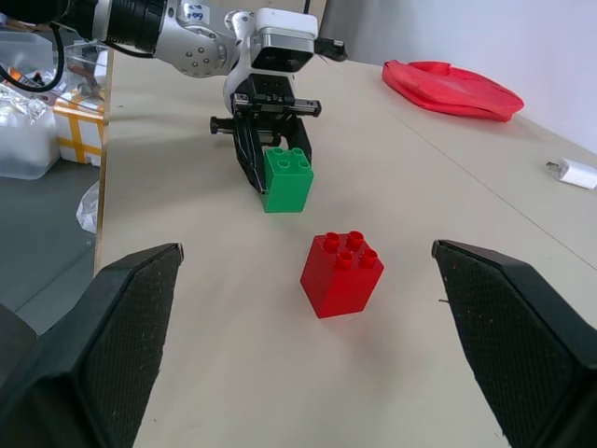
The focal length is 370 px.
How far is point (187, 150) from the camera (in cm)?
33.3
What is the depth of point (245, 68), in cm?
30.3
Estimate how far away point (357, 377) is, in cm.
18.6
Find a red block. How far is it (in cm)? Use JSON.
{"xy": [342, 270], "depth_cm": 19.2}
